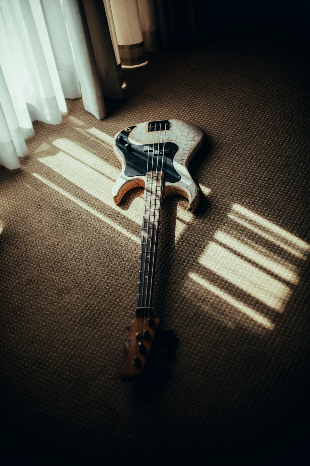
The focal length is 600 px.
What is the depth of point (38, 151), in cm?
252.1
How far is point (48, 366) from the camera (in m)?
1.95
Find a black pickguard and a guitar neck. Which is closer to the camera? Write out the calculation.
Black pickguard: at (141, 157), depth ≈ 231.1 cm
Guitar neck: at (148, 240), depth ≈ 207.3 cm
Compare the depths: 207.3 < 231.1
Answer: guitar neck
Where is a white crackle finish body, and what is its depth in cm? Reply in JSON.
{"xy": [180, 160], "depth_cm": 227.5}
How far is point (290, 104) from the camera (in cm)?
250.7
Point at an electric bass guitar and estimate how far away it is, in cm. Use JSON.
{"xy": [159, 181], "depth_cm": 221.4}
